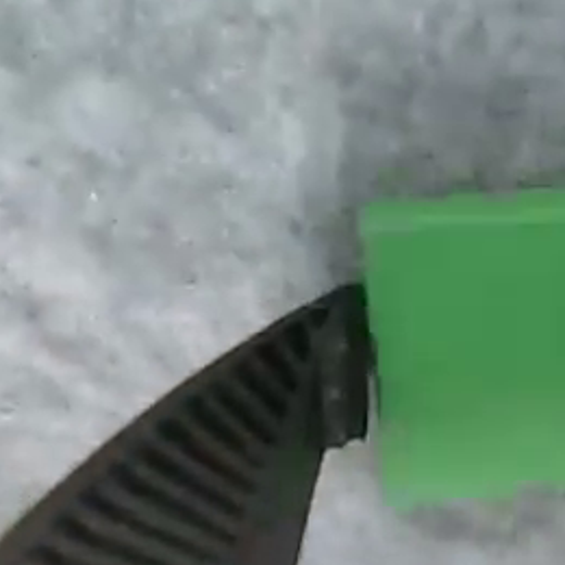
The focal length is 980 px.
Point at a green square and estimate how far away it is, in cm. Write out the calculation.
Pixel: (526, 337)
Edges: (521, 191), (545, 486)
Size in pixels = √((545 - 521)² + (486 - 191)²) = 296 px
Real size ≈ 3.7 cm
Distance = focal length × real size / size in pixels = 980 × 3.7 / 296 = 12.2 cm
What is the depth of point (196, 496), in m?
0.092
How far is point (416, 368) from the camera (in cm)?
11.8
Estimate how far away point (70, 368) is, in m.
0.126
